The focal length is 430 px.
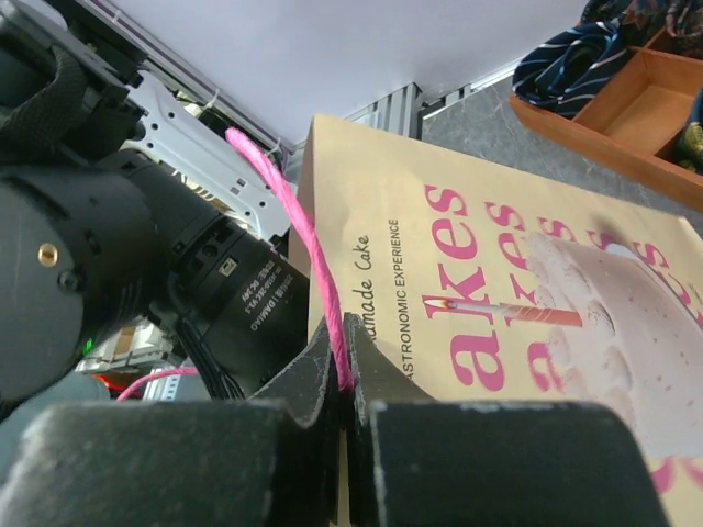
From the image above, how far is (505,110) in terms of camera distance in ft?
1.735

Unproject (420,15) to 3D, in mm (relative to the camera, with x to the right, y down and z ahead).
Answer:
(96, -338, 579)

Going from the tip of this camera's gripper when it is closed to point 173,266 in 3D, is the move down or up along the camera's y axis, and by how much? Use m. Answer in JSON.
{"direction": "up", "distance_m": 0.020}

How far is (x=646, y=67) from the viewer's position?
1.298ft

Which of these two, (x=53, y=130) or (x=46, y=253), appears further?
(x=53, y=130)

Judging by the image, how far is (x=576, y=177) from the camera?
1.412 feet

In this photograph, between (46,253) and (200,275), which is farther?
(200,275)

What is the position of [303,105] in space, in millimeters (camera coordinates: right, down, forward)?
(-81, -281, 758)

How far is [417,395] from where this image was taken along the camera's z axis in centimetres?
8.0

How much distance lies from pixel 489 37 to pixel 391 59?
142 millimetres

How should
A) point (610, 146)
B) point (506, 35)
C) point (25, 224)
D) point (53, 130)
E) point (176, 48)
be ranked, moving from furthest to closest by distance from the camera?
point (176, 48) > point (506, 35) > point (610, 146) > point (53, 130) > point (25, 224)

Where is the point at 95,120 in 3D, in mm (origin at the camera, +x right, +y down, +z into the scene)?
(-98, -56, 164)

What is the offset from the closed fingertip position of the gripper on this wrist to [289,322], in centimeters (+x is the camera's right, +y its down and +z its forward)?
(-2.2, 0.2, 2.4)

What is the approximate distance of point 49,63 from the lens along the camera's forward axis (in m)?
0.154

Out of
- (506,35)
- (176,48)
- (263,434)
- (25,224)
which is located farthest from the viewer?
(176,48)

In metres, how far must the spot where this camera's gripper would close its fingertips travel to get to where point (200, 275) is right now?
0.060

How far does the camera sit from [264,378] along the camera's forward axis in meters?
0.171

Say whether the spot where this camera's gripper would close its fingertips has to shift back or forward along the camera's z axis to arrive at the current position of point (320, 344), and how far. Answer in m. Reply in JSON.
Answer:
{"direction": "back", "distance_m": 0.036}

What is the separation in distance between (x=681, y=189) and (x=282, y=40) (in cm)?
54.9

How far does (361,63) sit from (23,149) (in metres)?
0.605

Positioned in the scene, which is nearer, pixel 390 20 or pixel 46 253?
pixel 46 253

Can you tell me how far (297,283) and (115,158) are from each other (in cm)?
8.7

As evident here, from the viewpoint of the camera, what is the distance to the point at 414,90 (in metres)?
0.676

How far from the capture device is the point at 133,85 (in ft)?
1.230

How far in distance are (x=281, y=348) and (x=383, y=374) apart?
8.6cm

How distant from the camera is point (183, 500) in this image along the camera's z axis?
1.18 inches

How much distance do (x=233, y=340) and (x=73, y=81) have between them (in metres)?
0.110
